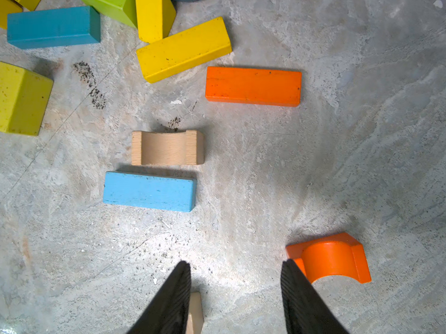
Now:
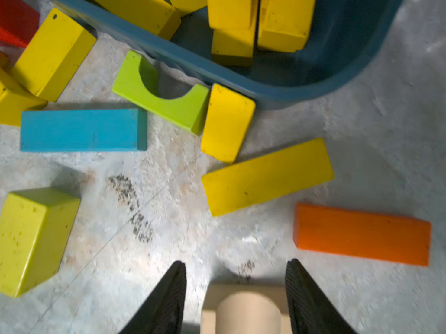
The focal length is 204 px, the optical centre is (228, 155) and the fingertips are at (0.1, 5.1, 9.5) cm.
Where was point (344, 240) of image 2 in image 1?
[238, 88]
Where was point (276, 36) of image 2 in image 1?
out of view
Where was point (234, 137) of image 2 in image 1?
[157, 18]
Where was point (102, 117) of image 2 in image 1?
[64, 12]
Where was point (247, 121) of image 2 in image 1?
out of view
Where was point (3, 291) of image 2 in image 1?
out of view
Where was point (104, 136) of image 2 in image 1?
[66, 27]
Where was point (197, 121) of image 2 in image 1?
[127, 4]
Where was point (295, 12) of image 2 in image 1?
out of view
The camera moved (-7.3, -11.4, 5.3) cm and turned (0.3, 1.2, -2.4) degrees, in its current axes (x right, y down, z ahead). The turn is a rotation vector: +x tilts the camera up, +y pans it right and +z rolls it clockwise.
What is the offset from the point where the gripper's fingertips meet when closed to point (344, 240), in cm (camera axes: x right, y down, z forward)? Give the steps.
Same point in image 1: (238, 88)
Lens distortion: small
Without the rotation = (238, 88) rotated by (-0.3, -1.2, 2.4) degrees = (236, 90)
Disparity in y = 90 - 240 = -150 px
Pixels from centre = 90 - 155 = -65 px
Depth = (focal length · move down - pixels from centre · move ahead) / disparity = (204 · (-11.4) - (-65) · 5.3) / (-150) = (-2325.6 - (-344.5)) / (-150) = -1981.1 / (-150) = 13.2 cm
Right of the camera ≈ 7.4 cm
Down from the camera ≈ 5.2 cm
From the fingertips = (right, down, depth) - fingertips = (7.4, 5.2, 13.2) - (0.1, 5.1, 9.5) = (7.3, 0.1, 3.7) cm
Between the fingers? no
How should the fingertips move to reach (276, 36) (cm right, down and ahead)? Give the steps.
Same point in image 1: out of view, so can't triangulate
Depth ≈ 13.9 cm
Right of the camera ≈ 3.2 cm
Down from the camera ≈ -7.6 cm
From the fingertips = (right, down, depth) - fingertips = (3.2, -7.6, 13.9) - (0.1, 5.1, 9.5) = (3.1, -12.7, 4.4) cm
Between the fingers? no
